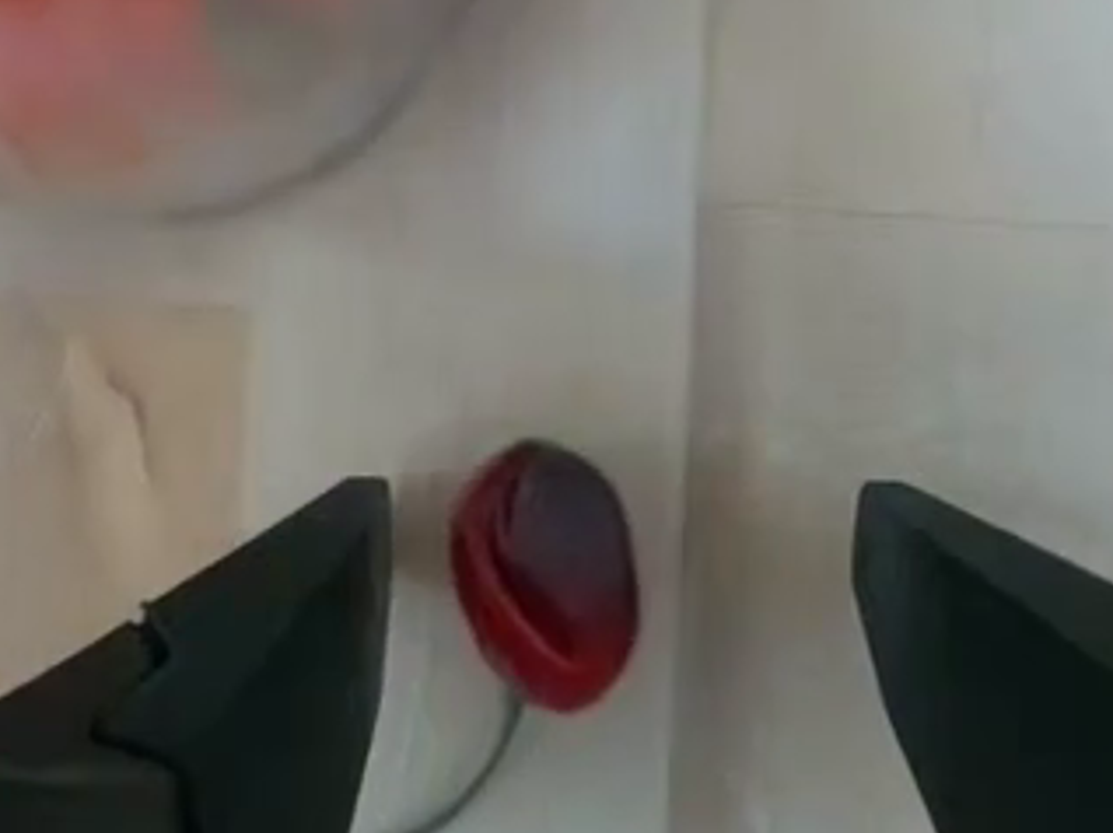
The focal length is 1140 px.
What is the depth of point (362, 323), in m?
0.113
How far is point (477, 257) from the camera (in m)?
0.114
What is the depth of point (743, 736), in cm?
11.5
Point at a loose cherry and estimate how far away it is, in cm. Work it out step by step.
Position in the image: (547, 575)
Edges: (527, 441), (563, 712)
Size in pixels = sqrt((563 - 527)^2 + (712 - 441)^2) = 273 px
Physical size ≈ 2.4 cm
Depth = focal length * physical size / size in pixels = 1140 * 2.4 / 273 = 10.0 cm
